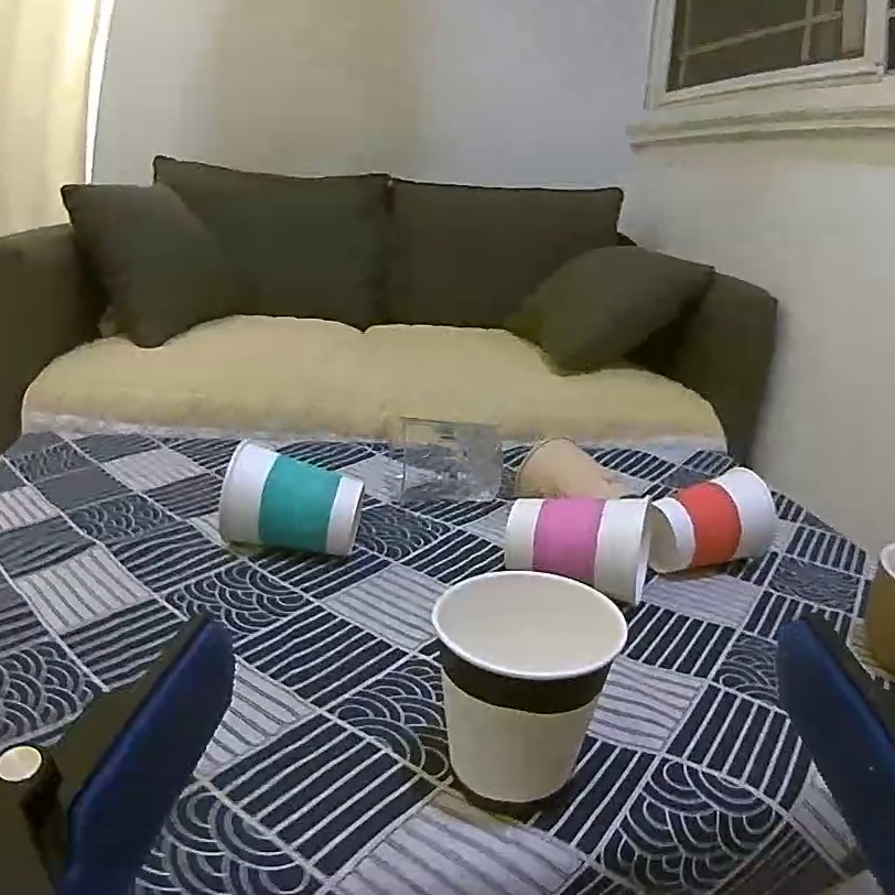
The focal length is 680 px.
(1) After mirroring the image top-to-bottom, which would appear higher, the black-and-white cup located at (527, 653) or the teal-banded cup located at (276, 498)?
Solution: the black-and-white cup
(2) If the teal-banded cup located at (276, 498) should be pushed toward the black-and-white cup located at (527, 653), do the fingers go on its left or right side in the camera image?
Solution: left
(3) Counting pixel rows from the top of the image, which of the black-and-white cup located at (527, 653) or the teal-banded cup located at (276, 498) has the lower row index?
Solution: the teal-banded cup
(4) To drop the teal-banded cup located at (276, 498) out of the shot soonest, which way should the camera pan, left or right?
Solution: right
